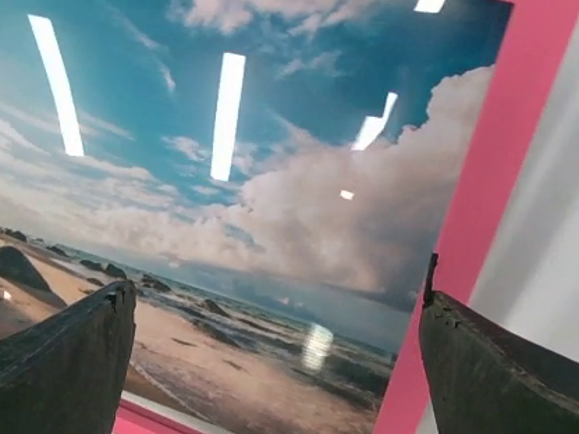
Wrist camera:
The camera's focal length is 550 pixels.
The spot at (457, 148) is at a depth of 0.233 m.
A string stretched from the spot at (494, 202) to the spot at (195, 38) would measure 0.155 m.
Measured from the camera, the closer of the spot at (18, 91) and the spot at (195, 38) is the spot at (195, 38).
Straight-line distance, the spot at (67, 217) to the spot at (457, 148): 0.233 m.
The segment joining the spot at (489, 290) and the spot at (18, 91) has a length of 0.308 m.
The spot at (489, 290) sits 0.347 m from the camera.
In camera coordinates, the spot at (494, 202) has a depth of 0.232 m.
